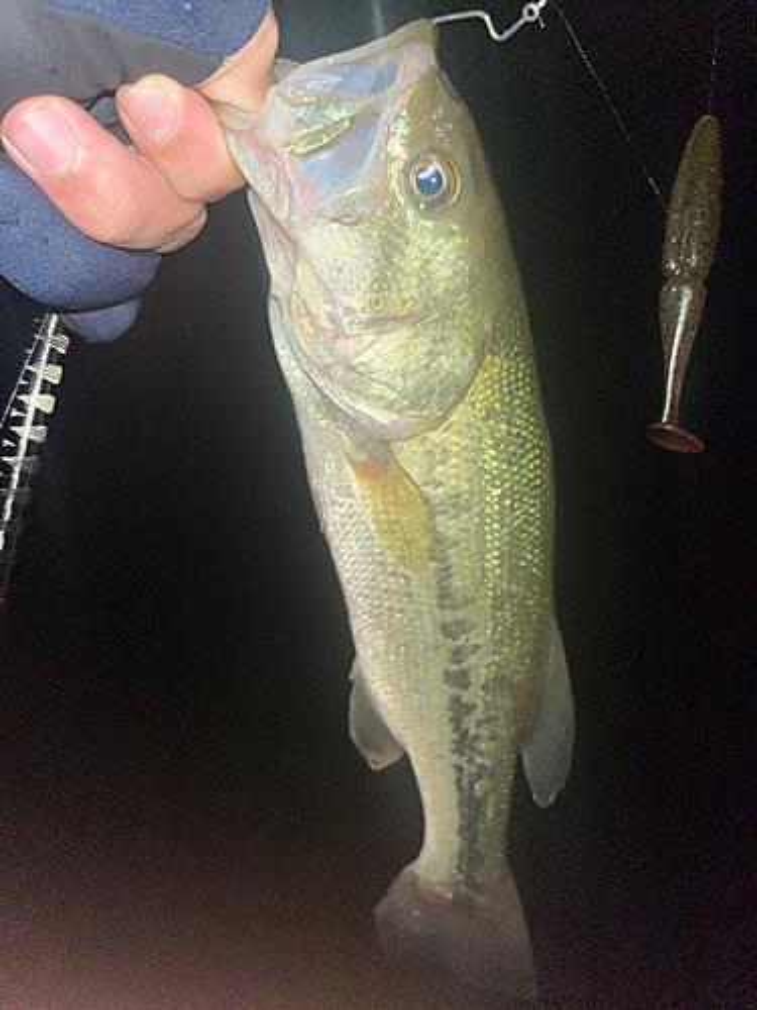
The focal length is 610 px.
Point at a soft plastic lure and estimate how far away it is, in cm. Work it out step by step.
Location: (685, 273)
Opposite edges: (669, 447), (705, 116)
Span in pixels = √((705 − 669)² + (447 − 116)²) = 333 px
Actual span ≈ 9.8 cm
Distance = focal length × actual span / span in pixels = 610 × 9.8 / 333 = 18.0 cm
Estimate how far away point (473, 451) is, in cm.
11.0
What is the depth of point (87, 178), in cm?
8.0
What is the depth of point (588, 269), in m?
0.212
